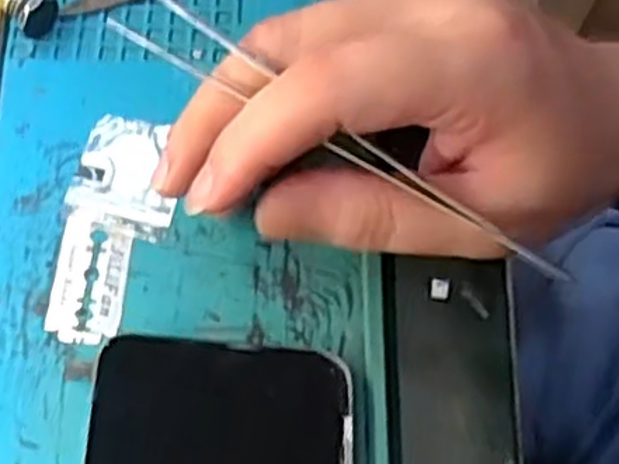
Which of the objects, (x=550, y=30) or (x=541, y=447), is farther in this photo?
(x=541, y=447)

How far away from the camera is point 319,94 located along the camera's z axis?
0.214m

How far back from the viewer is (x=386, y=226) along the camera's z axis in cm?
23.8

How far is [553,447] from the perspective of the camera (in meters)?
0.520

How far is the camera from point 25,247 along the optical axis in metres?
0.269

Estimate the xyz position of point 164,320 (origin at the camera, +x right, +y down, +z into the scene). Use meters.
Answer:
(-0.044, 0.026, 0.265)

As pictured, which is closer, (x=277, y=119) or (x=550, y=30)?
(x=277, y=119)

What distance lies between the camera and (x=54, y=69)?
297 mm

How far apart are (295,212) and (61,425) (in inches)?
3.59

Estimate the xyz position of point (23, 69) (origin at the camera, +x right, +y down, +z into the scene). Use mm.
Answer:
(-100, -57, 296)

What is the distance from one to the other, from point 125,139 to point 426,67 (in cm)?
11.3

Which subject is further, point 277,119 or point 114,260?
point 114,260

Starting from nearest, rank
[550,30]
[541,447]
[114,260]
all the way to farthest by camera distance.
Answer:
[550,30] < [114,260] < [541,447]

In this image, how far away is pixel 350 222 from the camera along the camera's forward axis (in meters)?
0.237

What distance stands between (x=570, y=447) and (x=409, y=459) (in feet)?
0.934

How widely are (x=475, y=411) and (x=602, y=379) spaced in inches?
11.06

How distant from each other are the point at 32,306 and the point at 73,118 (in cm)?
6.7

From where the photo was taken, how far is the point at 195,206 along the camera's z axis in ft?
0.745

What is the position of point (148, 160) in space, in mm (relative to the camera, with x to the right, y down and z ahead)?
(-53, -23, 285)

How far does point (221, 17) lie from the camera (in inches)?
12.24

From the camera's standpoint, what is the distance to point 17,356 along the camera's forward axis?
25.7 centimetres

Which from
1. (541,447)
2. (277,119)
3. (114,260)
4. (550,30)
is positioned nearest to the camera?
(277,119)

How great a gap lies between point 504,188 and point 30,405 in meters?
0.144
